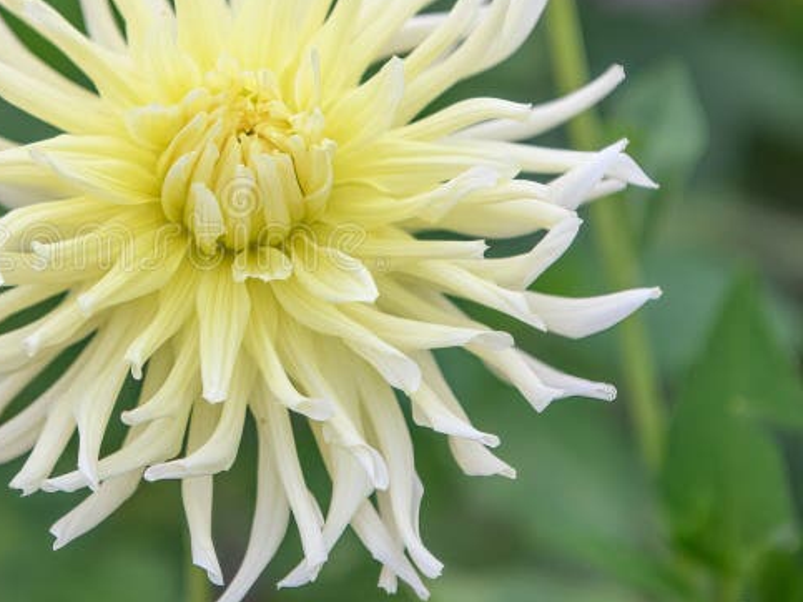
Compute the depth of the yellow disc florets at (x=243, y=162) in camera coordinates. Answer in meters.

I'd say 0.390 meters.

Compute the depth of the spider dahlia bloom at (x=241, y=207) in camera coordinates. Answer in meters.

I'd say 0.389 meters.

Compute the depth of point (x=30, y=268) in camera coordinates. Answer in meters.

I'd say 0.381 meters.

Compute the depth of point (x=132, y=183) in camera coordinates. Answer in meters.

I'd say 0.395 meters.

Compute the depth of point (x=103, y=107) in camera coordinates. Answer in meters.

I'd say 0.400 meters.

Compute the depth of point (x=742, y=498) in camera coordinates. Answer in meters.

I'd say 0.464 meters.

